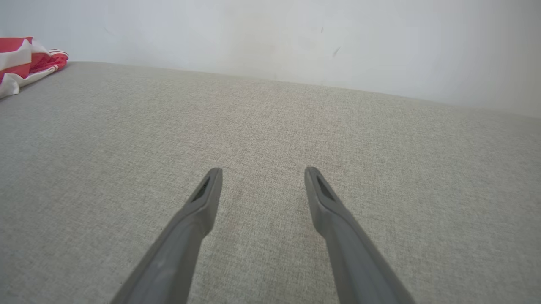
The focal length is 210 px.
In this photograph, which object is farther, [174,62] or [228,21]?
[174,62]

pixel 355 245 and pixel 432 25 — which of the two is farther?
pixel 432 25

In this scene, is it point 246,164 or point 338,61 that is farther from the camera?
point 338,61

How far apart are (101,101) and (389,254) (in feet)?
1.015

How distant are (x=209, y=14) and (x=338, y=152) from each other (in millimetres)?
388

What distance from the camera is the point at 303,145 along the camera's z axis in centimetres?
17.7

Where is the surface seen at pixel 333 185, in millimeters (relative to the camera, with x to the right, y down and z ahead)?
(46, 24, 147)

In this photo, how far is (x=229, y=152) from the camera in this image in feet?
0.561

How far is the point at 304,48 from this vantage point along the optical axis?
1.265 feet

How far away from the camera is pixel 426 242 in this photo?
0.119 metres

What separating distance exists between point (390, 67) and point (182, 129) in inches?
14.40

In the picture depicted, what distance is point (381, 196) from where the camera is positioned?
14.1 centimetres

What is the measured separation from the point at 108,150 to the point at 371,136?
23.0 centimetres

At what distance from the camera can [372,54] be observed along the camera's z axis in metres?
0.358

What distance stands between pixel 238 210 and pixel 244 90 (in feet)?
0.542

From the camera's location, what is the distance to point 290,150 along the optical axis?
17.3 cm

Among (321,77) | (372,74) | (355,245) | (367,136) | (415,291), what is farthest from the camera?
(321,77)

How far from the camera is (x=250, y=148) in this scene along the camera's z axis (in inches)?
6.85

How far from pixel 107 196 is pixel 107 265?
50mm

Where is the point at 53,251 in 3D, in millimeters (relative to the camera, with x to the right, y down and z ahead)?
(-130, 60, 117)

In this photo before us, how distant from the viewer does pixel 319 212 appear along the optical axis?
3.33 inches

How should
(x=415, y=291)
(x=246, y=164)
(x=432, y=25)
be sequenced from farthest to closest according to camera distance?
(x=432, y=25) → (x=246, y=164) → (x=415, y=291)

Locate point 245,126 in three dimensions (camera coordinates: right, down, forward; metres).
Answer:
(-0.023, -0.024, 0.197)
